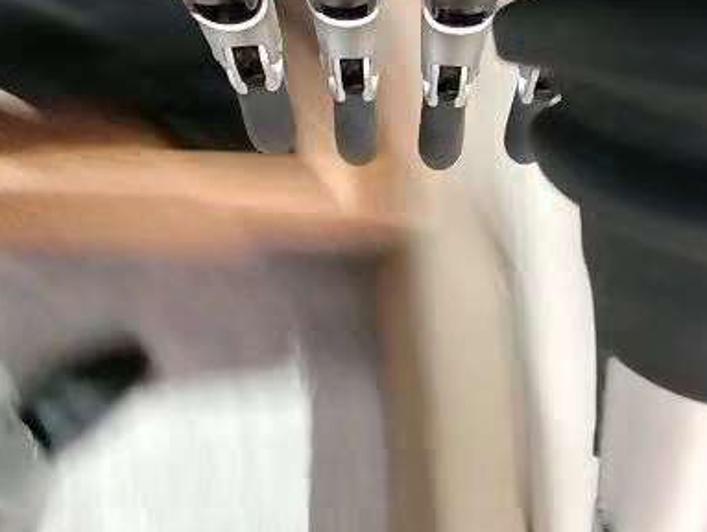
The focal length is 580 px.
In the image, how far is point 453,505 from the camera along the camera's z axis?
1.516 feet

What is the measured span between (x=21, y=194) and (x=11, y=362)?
0.198 meters

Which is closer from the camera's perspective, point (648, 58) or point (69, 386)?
point (648, 58)

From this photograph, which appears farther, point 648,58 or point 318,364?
point 318,364

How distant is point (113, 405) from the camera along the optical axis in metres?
0.569

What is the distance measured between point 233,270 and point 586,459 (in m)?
0.400

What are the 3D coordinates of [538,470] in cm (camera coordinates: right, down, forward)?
(15.0, 16.6, 45.7)

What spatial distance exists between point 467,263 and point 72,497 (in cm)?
41.7

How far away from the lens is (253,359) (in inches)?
24.83

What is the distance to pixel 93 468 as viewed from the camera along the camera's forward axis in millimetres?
551

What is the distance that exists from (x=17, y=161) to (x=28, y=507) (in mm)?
313

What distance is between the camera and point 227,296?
0.631m

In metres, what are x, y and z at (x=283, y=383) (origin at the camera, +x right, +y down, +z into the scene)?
(-0.077, 0.130, 0.639)

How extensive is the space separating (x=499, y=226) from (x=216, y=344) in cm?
32.1

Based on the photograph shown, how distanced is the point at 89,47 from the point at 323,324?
0.364 metres

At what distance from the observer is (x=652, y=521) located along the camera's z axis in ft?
0.237

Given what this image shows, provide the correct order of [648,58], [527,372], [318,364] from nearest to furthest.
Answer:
[648,58] < [527,372] < [318,364]

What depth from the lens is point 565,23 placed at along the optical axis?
0.058 meters

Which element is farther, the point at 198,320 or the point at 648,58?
the point at 198,320

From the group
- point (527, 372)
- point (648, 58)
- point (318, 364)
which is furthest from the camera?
point (318, 364)

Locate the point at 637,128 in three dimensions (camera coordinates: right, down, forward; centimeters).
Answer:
(2.9, -1.4, 5.6)

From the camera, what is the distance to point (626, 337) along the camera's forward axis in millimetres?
65

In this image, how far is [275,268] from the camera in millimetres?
659
